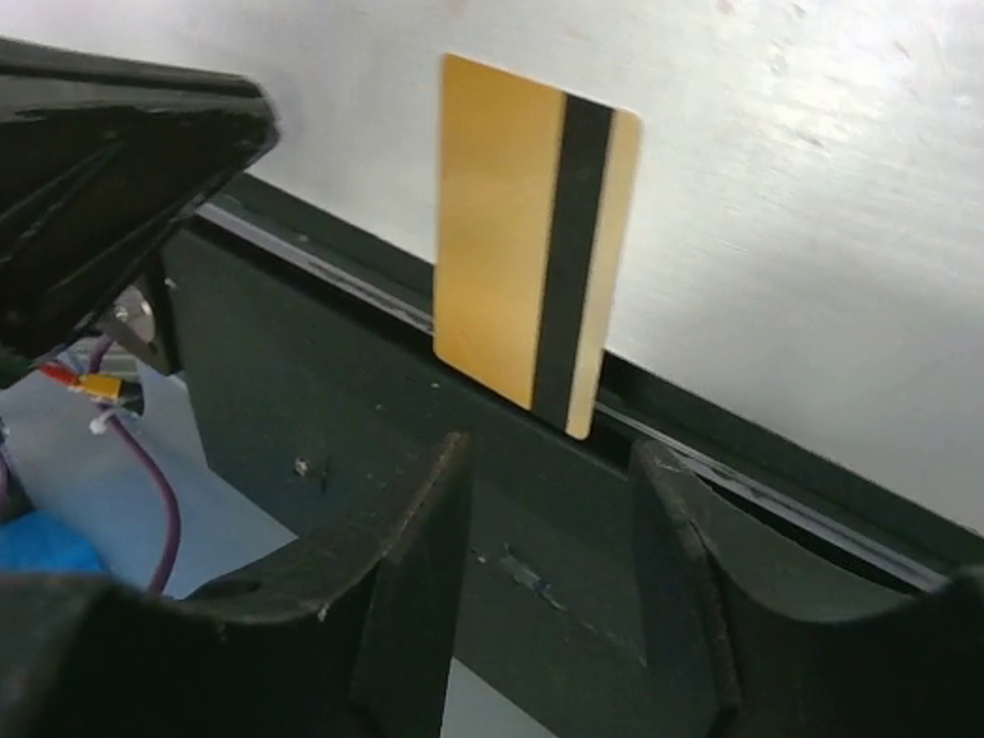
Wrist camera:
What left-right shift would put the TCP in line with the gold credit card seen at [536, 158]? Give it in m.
left 0.003 m

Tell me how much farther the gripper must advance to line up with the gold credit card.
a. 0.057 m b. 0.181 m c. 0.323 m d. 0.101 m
a. 0.057 m

